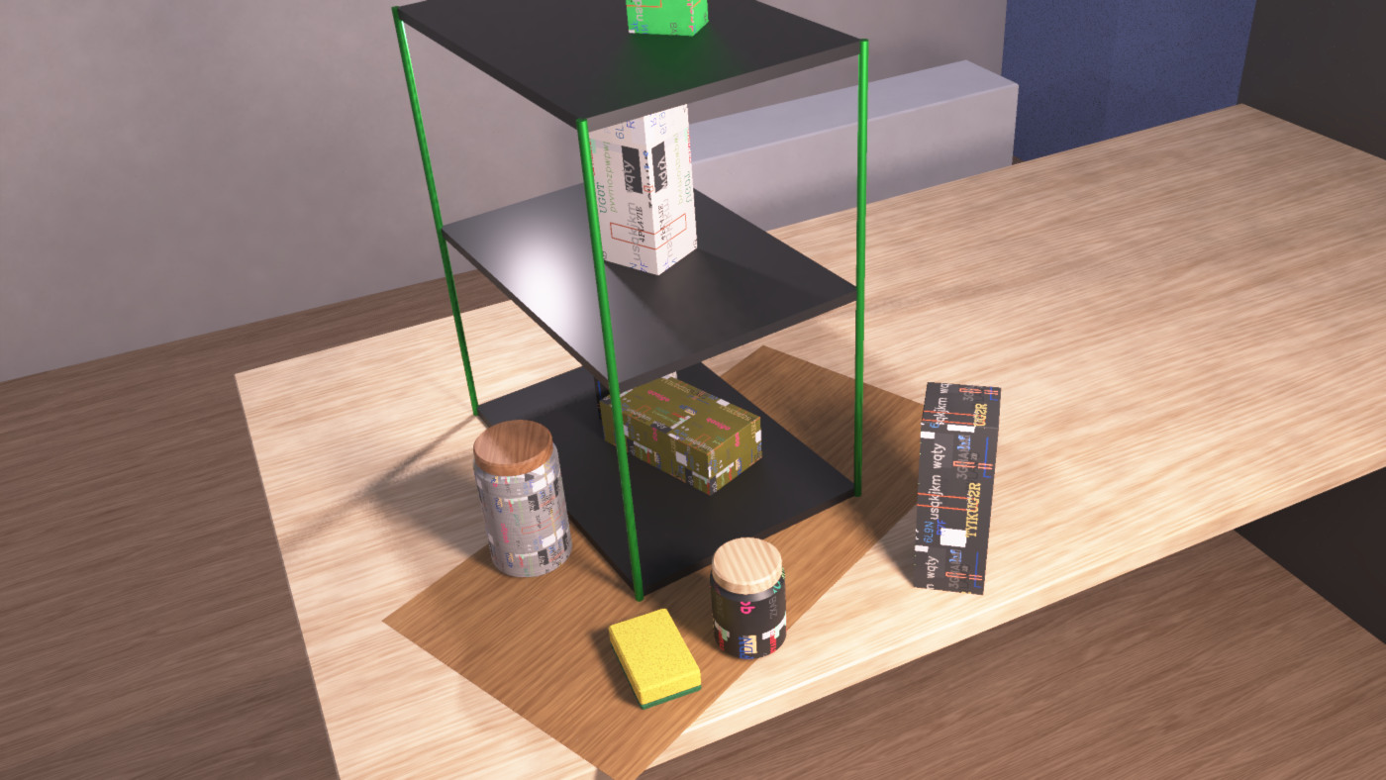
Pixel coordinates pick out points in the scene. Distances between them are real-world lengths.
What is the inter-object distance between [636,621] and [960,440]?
345 millimetres

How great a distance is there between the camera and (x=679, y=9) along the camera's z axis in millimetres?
1072

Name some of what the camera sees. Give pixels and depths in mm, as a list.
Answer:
- box (955, 486): 1114 mm

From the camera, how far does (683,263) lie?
1245mm

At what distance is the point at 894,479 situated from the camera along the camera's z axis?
4.388ft

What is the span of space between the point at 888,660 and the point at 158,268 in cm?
277.9

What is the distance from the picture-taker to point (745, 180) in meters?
2.40

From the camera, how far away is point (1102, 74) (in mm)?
3593

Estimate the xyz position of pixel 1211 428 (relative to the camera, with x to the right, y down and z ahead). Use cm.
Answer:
(58.8, 4.3, 137.8)

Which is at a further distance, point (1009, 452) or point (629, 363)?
point (1009, 452)

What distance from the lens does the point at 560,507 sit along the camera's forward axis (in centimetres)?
122.1

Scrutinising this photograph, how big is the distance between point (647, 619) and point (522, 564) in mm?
157

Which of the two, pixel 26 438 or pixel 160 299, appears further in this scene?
pixel 160 299

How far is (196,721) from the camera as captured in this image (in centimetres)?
224.1

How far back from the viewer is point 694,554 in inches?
48.77

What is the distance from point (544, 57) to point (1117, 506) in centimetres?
74.0

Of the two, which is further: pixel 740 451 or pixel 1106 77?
pixel 1106 77

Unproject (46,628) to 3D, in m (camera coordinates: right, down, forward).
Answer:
(-1.319, 0.485, 2.475)
